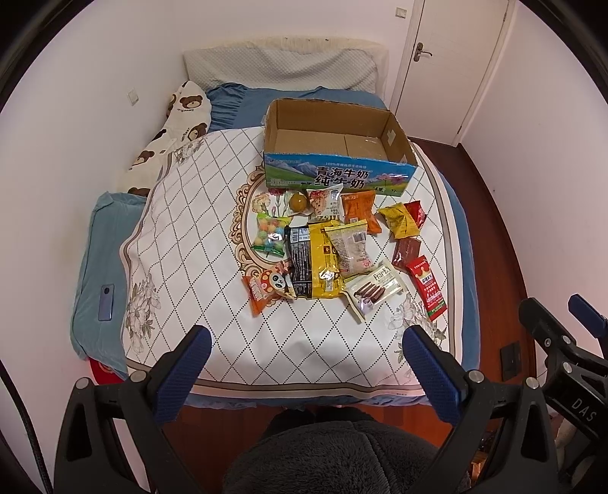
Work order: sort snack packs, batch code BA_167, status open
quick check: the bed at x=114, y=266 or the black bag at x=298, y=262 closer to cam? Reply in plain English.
The black bag, by the look of it.
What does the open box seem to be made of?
Cardboard
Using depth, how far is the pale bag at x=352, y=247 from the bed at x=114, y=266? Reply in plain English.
Around 88.4 cm, point to point.
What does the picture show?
A group of packaged snacks and an open box lie on a bed in a small room, with dark gripper arms in the foreground.
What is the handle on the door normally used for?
Opening and closing the door
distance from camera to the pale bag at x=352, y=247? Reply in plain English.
Roughly 46.3 cm.
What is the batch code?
The batch code is BA_167.
